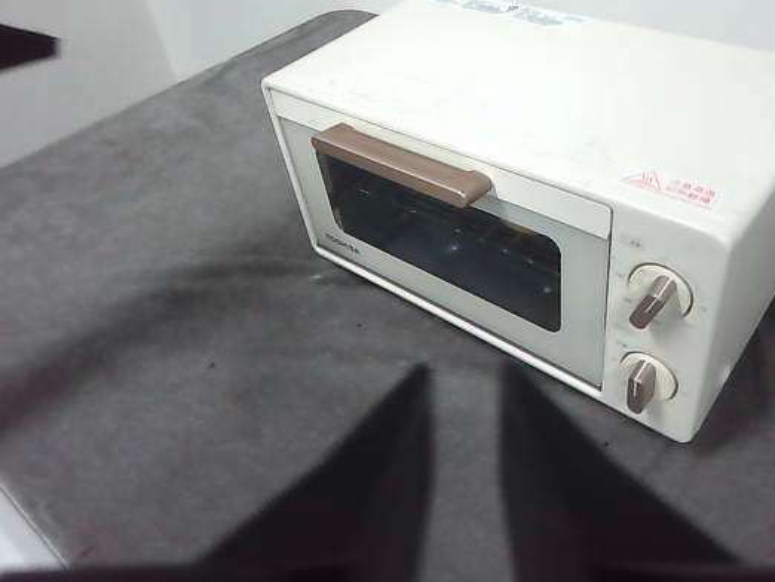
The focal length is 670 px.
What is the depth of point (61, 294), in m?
0.640
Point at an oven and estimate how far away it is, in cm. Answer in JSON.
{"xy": [600, 94], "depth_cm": 44.8}
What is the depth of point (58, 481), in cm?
48.4
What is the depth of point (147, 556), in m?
0.437
